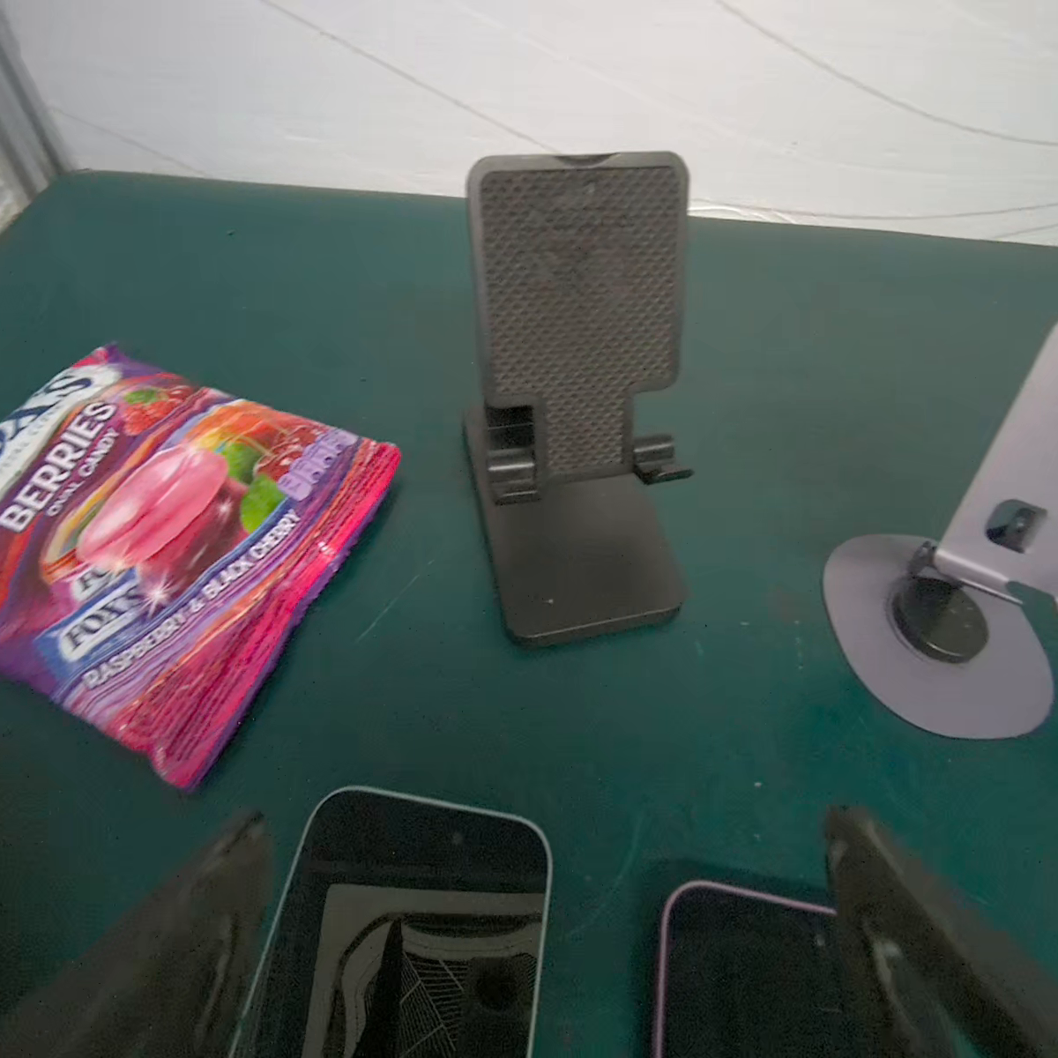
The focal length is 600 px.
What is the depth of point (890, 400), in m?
0.32
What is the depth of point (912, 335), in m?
0.36
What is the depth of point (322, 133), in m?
0.40
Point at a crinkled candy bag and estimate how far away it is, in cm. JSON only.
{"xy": [118, 548], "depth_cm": 20.0}
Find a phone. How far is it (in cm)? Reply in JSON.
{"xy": [406, 942], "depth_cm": 15.8}
